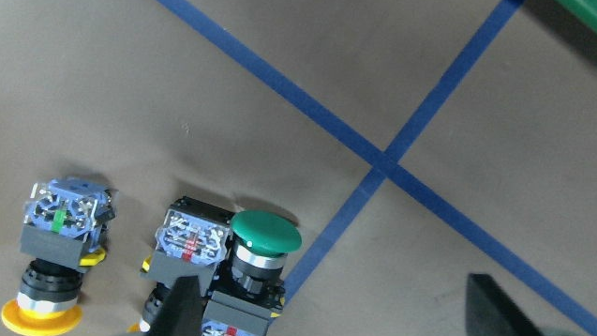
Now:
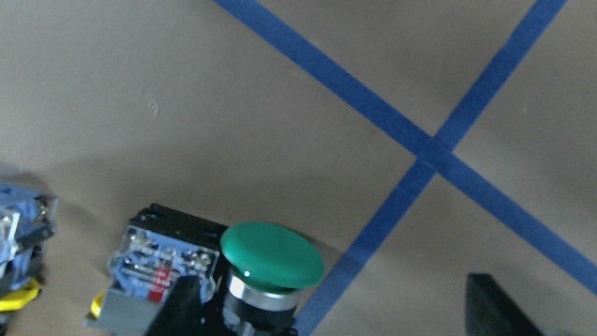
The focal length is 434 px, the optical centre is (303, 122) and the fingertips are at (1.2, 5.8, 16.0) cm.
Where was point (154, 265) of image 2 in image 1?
[186, 236]
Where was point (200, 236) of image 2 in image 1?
[216, 218]
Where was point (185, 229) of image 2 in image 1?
[207, 213]
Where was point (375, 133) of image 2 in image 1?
[342, 149]
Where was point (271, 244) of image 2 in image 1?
[265, 224]
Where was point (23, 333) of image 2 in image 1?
[93, 287]
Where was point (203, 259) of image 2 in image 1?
[219, 233]
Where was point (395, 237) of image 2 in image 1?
[357, 224]
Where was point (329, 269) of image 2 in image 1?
[309, 245]
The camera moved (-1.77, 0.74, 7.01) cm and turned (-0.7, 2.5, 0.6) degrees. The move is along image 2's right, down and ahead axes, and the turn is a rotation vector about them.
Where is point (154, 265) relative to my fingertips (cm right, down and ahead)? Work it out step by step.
Match in image 1: (186, 236)
Lens distortion: small
Without the rotation = (186, 236) rotated by (0.7, -2.5, -0.6) degrees = (167, 233)
Shift in y = 233 - 265 = -32 px
Pixels from centre = 233 - 122 = 111 px
Depth = (focal length * move down - pixels from centre * move ahead) / shift = (434 * 0.74 - 111 * 7.01) / (-32) = (321.16 - 778.11) / (-32) = -456.95 / (-32) = 14.3 cm
Right of the camera = (x - centre x) * depth / focal length = (154 - 303) * 14.3 / 434 = -4.9 cm
Down from the camera = (y - centre y) * depth / focal length = (265 - 122) * 14.3 / 434 = 4.7 cm
Offset = (right, down, depth) - fingertips = (-4.9, 4.7, 14.3) - (1.2, 5.8, 16.0) = (-6.1, -1.1, -1.7) cm
Between the fingers? no
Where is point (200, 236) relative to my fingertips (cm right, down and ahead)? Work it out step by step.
Match in image 1: (216, 218)
Lens distortion: small
Without the rotation = (216, 218) rotated by (0.7, -2.5, -0.6) degrees = (197, 214)
Shift in y = 214 - 236 = -22 px
Pixels from centre = 214 - 122 = 92 px
Depth = (focal length * move down - pixels from centre * move ahead) / shift = (434 * 0.74 - 92 * 7.01) / (-22) = (321.16 - 644.92) / (-22) = -323.76 / (-22) = 14.7 cm
Right of the camera = (x - centre x) * depth / focal length = (200 - 303) * 14.7 / 434 = -3.5 cm
Down from the camera = (y - centre y) * depth / focal length = (236 - 122) * 14.7 / 434 = 3.9 cm
Offset = (right, down, depth) - fingertips = (-3.5, 3.9, 14.7) - (1.2, 5.8, 16.0) = (-4.7, -1.9, -1.3) cm
Between the fingers? no
